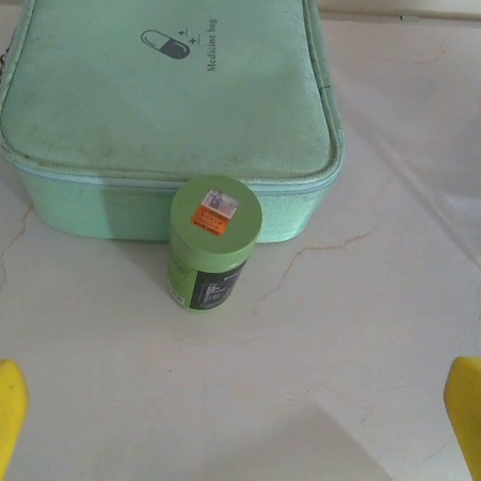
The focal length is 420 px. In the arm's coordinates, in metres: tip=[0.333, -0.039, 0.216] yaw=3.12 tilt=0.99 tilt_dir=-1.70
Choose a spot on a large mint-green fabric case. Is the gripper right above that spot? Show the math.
Large mint-green fabric case: at (149, 78)
Spot straight below the gripper: (183, 437)
Error right in the image ≈ -0.038 m
Error up in the image ≈ 0.206 m
Image right, in the arm's axes = (cos(yaw), sin(yaw)) = (cos(3.12), sin(3.12)) = (-1.000, 0.022)
Image up, in the arm's axes = (-sin(yaw), cos(yaw)) = (-0.022, -1.000)
Move = error right * image right + error up * image up = -0.038 * (-1.000, 0.022) + 0.206 * (-0.022, -1.000) = (0.033, -0.207) m
New position = tip + move = (0.333, -0.039) + (0.033, -0.207) = (0.366, -0.246) m
Distance to move = sqrt(0.033^2 + (-0.207)^2) = 0.210 m
Lined up (within 0.02 m)? 0.210 >= 0.02, so no
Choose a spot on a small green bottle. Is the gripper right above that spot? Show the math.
Small green bottle: at (217, 214)
Spot straight below the gripper: (183, 437)
Error right in the image ≈ 0.006 m
Error up in the image ≈ 0.098 m
Image right, in the arm's axes = (cos(yaw), sin(yaw)) = (cos(3.12), sin(3.12)) = (-1.000, 0.022)
Image up, in the arm's axes = (-sin(yaw), cos(yaw)) = (-0.022, -1.000)
Move = error right * image right + error up * image up = 0.006 * (-1.000, 0.022) + 0.098 * (-0.022, -1.000) = (-0.008, -0.098) m
New position = tip + move = (0.333, -0.039) + (-0.008, -0.098) = (0.325, -0.137) m
Distance to move = sqrt((-0.008)^2 + (-0.098)^2) = 0.098 m
Lined up (within 0.02 m)? 0.098 >= 0.02, so no
